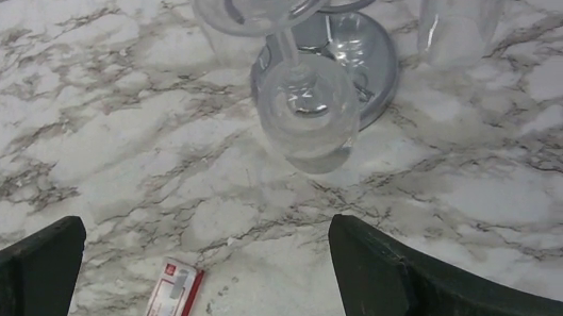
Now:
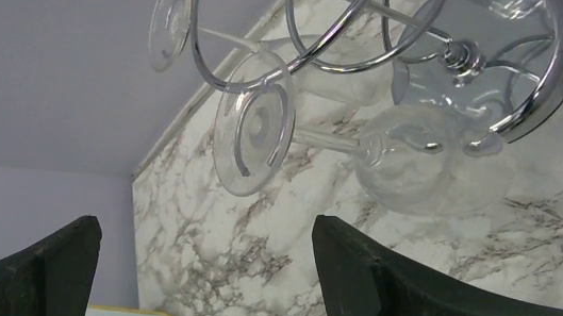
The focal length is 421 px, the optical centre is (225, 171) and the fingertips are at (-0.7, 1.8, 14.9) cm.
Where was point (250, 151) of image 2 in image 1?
[249, 2]
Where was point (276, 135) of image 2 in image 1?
out of view
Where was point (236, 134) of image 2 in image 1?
out of view
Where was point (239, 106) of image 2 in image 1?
out of view
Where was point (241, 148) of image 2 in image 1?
out of view
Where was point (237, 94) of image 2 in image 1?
out of view
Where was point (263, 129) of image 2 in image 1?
out of view
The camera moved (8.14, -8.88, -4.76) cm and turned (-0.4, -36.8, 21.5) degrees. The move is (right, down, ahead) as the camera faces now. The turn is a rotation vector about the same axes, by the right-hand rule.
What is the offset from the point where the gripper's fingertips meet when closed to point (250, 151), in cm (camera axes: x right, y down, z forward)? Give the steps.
Match in image 1: (249, 2)
Lens distortion: small
With the camera's turn undone = (249, 2) rotated by (0.4, 36.8, -21.5) degrees = (477, -96)
Disparity in y = -96 - 151 = -247 px
Pixels from centre = -96 - 171 = -267 px
Depth = (focal length · move down - pixels from centre · move ahead) / disparity = (421 · (-8.88) - (-267) · (-4.76)) / (-247) = (-3738.48 - 1270.92) / (-247) = -5009.4 / (-247) = 20.3 cm
Right of the camera = (x - centre x) · depth / focal length = (250 - 225) · 20.3 / 421 = 1.2 cm
Down from the camera = (y - centre y) · depth / focal length = (151 - 171) · 20.3 / 421 = -1.0 cm
From the fingertips = (right, down, depth) - fingertips = (1.2, -1.0, 20.3) - (-0.7, 1.8, 14.9) = (1.9, -2.8, 5.4) cm
Would the fingertips close on that exact spot? no
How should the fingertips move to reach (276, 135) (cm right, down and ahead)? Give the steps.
Match in image 1: out of view, so can't triangulate
Depth ≈ 18.3 cm
Right of the camera = (x - centre x) · depth / focal length = (276 - 225) · 18.3 / 421 = 2.2 cm
Down from the camera = (y - centre y) · depth / focal length = (135 - 171) · 18.3 / 421 = -1.6 cm
From the fingertips = (right, down, depth) - fingertips = (2.2, -1.6, 18.3) - (-0.7, 1.8, 14.9) = (2.9, -3.4, 3.4) cm
Would the fingertips close on that exact spot? no
